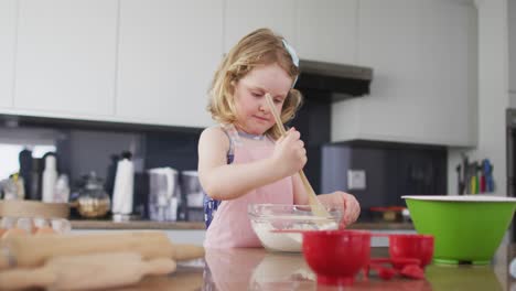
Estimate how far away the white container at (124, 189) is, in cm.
268.0
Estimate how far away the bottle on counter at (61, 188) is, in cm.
261.9
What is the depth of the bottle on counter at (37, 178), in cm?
261.3
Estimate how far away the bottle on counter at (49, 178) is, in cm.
260.5
